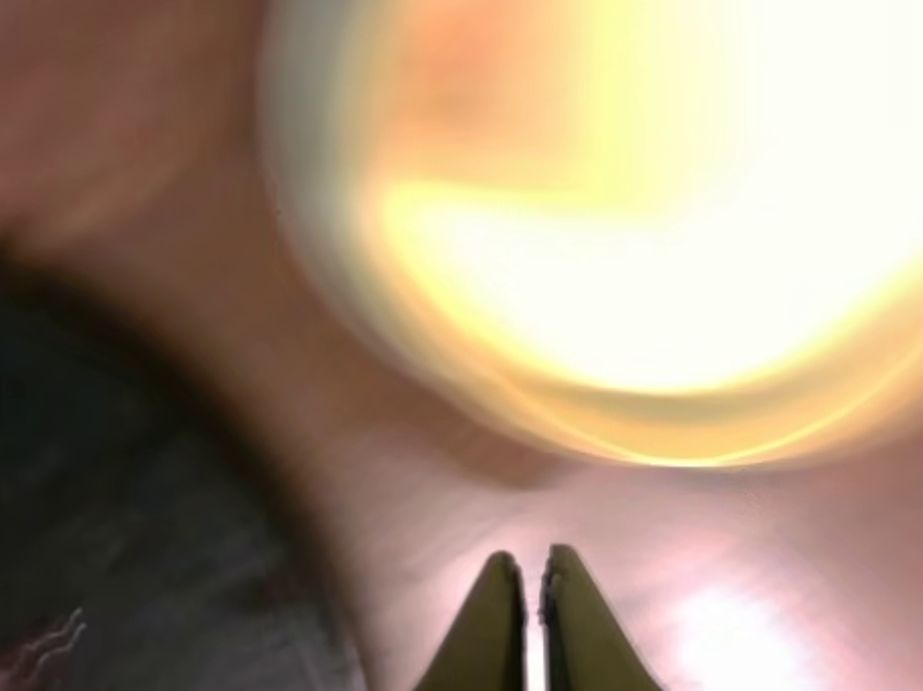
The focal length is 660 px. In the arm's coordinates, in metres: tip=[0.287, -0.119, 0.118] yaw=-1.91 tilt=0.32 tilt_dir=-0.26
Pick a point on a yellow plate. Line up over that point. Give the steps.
Yellow plate: at (703, 203)
Going straight down, the gripper lands at: (527, 422)
Error right in the picture: about 0.057 m
Error up in the picture: about 0.073 m
Picture right, in the arm's axes = (cos(yaw), sin(yaw)) = (cos(-1.91), sin(-1.91)) = (-0.333, -0.943)
Picture up, in the arm's axes = (-sin(yaw), cos(yaw)) = (0.943, -0.333)
Move = error right * picture right + error up * picture up = 0.057 * (-0.333, -0.943) + 0.073 * (0.943, -0.333) = (0.050, -0.078) m
Goal = tip + move = (0.287, -0.119) + (0.050, -0.078) = (0.337, -0.197) m
Distance to move = sqrt(0.050^2 + (-0.078)^2) = 0.093 m
Lined up before the move (within 0.02 m)? 0.093 >= 0.02, so no
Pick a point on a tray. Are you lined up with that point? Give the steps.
Tray: at (39, 508)
Going straight down, the gripper lands at: (527, 422)
Error right in the picture: about -0.176 m
Error up in the picture: about -0.033 m
Picture right, in the arm's axes = (cos(yaw), sin(yaw)) = (cos(-1.91), sin(-1.91)) = (-0.333, -0.943)
Picture up, in the arm's axes = (-sin(yaw), cos(yaw)) = (0.943, -0.333)
Move = error right * picture right + error up * picture up = -0.176 * (-0.333, -0.943) + (-0.033) * (0.943, -0.333) = (0.027, 0.177) m
Goal = tip + move = (0.287, -0.119) + (0.027, 0.177) = (0.314, 0.058) m
Distance to move = sqrt(0.027^2 + 0.177^2) = 0.179 m
Lined up (within 0.02 m)? 0.179 >= 0.02, so no
